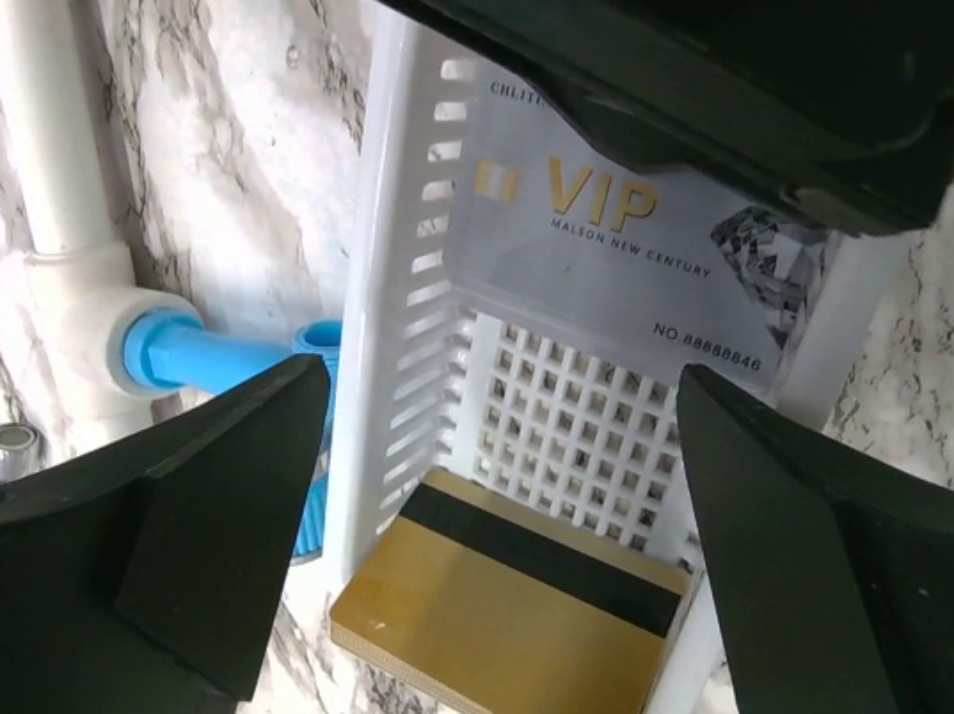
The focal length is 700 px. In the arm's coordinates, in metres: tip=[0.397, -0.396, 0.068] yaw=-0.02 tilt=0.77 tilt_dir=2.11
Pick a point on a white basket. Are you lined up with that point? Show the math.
White basket: pixel (446, 386)
Spot straight below the gripper: (575, 331)
Offset right in the image ≈ -0.046 m
Offset up in the image ≈ -0.025 m
Image right, in the arm's axes = (cos(yaw), sin(yaw)) = (cos(-0.02), sin(-0.02)) = (1.000, -0.020)
Image up, in the arm's axes = (-sin(yaw), cos(yaw)) = (0.020, 1.000)
Move = offset right · image right + offset up · image up = -0.046 · (1.000, -0.020) + (-0.025) · (0.020, 1.000) = (-0.046, -0.024) m
Goal = tip + move = (0.397, -0.396) + (-0.046, -0.024) = (0.351, -0.420) m
Distance to move = √((-0.046)² + (-0.024)²) = 0.052 m
Lined up (within 0.02 m)? 0.052 ≥ 0.02, so no
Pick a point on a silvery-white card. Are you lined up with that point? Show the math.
Silvery-white card: pixel (656, 274)
Spot straight below the gripper: (575, 331)
Offset right in the image ≈ 0.022 m
Offset up in the image ≈ 0.018 m
Image right, in the arm's axes = (cos(yaw), sin(yaw)) = (cos(-0.02), sin(-0.02)) = (1.000, -0.020)
Image up, in the arm's axes = (-sin(yaw), cos(yaw)) = (0.020, 1.000)
Move = offset right · image right + offset up · image up = 0.022 · (1.000, -0.020) + 0.018 · (0.020, 1.000) = (0.022, 0.018) m
Goal = tip + move = (0.397, -0.396) + (0.022, 0.018) = (0.419, -0.378) m
Distance to move = √(0.022² + 0.018²) = 0.028 m
Lined up (within 0.02 m)? 0.028 ≥ 0.02, so no
